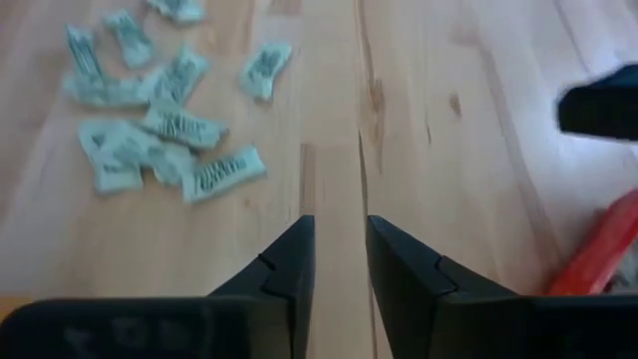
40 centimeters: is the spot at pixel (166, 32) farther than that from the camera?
No
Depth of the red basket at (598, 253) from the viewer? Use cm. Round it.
It's about 18 centimeters away.
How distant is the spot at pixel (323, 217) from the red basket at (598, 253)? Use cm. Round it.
Straight line: 16 centimeters.
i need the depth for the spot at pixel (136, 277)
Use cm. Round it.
About 19 centimeters from the camera.
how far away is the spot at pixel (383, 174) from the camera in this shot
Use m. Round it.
Close to 0.23 meters.
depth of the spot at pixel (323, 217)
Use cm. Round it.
Maybe 21 centimeters.
